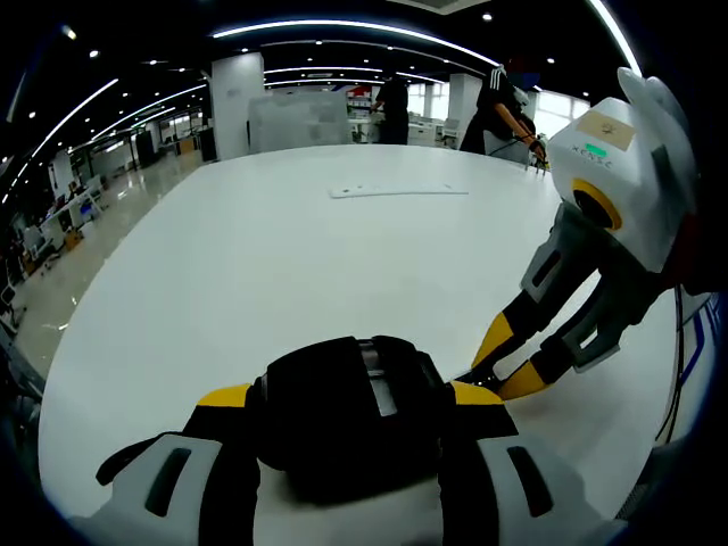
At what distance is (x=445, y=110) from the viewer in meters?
4.81

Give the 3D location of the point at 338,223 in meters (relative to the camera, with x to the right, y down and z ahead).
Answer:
(-0.027, -0.077, 0.332)

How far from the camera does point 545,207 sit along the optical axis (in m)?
0.50

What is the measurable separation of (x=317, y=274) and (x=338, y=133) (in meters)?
0.94

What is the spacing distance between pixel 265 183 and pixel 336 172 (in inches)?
6.77

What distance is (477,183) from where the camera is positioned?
56.2 cm

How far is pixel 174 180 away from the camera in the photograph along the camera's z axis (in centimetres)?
303.9

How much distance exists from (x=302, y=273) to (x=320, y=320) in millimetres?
67

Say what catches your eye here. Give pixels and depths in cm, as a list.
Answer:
- black tape measure case [354,437]: 6.7 cm

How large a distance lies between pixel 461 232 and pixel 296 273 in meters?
0.24

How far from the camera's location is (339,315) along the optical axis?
202mm

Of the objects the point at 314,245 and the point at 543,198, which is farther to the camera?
the point at 543,198

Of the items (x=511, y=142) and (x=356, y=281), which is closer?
(x=356, y=281)

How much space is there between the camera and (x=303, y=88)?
184.46 inches

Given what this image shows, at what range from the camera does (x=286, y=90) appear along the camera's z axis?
4.57m

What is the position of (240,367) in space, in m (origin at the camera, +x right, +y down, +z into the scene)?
(-0.088, 0.068, 0.157)

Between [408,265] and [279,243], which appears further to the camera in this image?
[279,243]

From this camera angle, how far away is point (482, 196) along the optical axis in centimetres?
47.8
